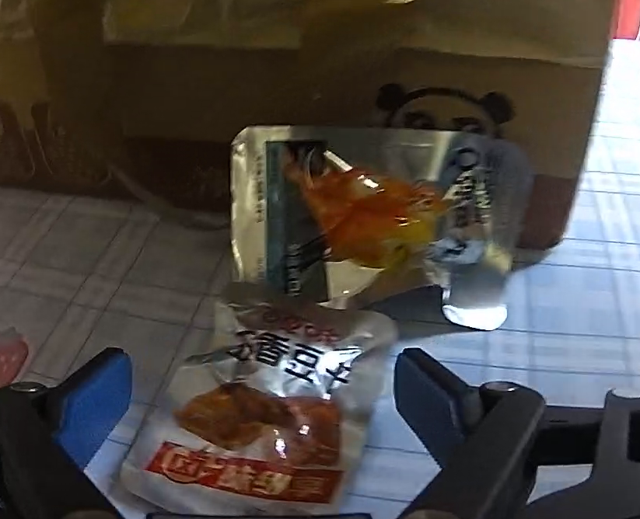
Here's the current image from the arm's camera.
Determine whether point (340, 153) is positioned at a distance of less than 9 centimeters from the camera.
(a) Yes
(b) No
b
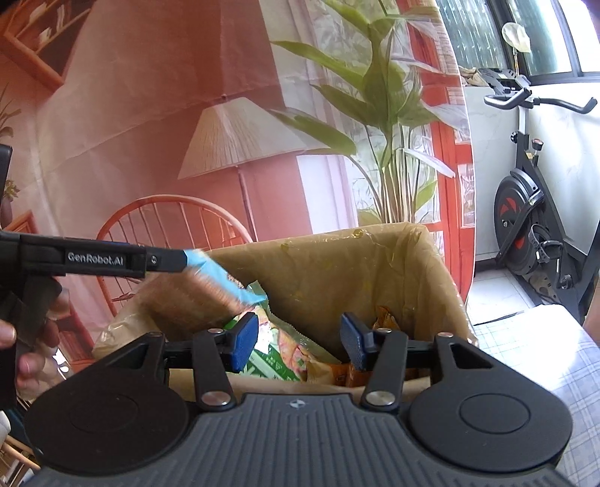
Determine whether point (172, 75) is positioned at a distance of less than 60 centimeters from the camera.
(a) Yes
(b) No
a
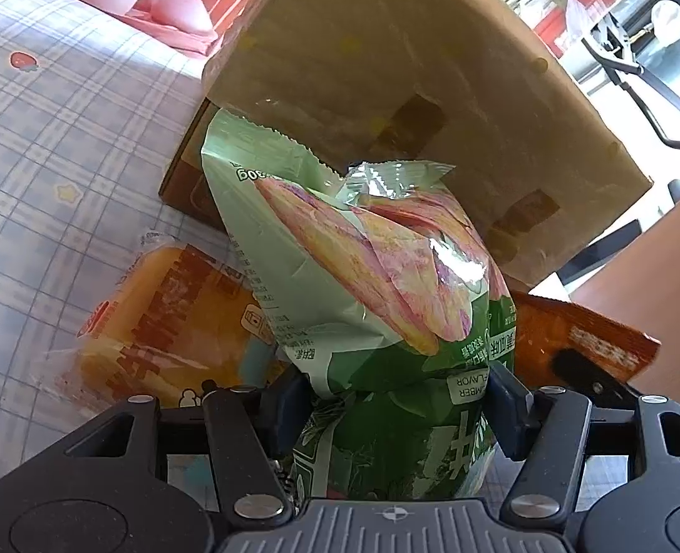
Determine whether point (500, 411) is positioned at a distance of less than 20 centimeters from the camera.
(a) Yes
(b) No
a
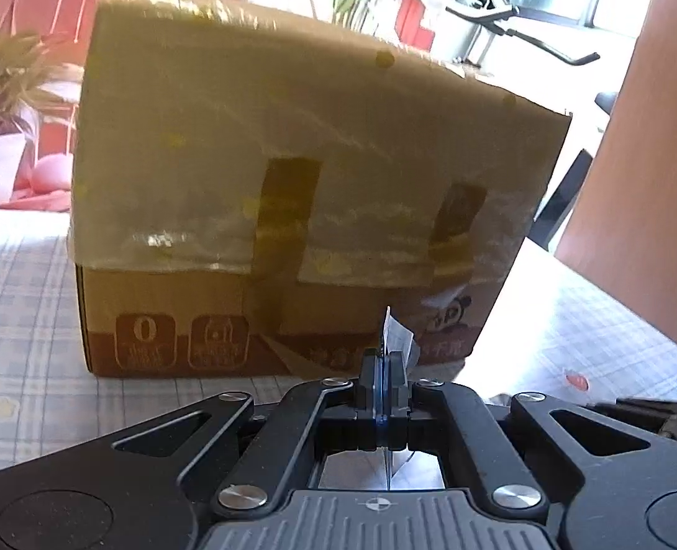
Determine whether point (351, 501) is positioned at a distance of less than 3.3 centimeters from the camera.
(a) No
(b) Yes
a
